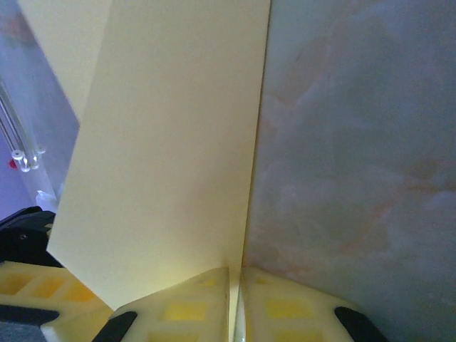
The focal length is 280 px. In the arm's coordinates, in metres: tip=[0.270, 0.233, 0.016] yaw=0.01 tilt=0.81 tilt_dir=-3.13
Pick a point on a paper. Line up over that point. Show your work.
Paper: pixel (164, 157)
Going straight down, the gripper lands at: (243, 273)
Gap right in the picture ≈ -0.020 m
Gap up in the picture ≈ 0.042 m
Picture right, in the arm's axes = (cos(yaw), sin(yaw)) = (cos(0.01), sin(0.01)) = (1.000, 0.010)
Picture up, in the arm's axes = (-sin(yaw), cos(yaw)) = (-0.010, 1.000)
Move = gap right × picture right + gap up × picture up = -0.020 × (1.000, 0.010) + 0.042 × (-0.010, 1.000) = (-0.020, 0.042) m
Target = tip + move = (0.270, 0.233) + (-0.020, 0.042) = (0.250, 0.275) m
Distance to move = √((-0.020)² + 0.042²) = 0.047 m
Lined up to begin with (within 0.02 m)? 0.047 ≥ 0.02, so no
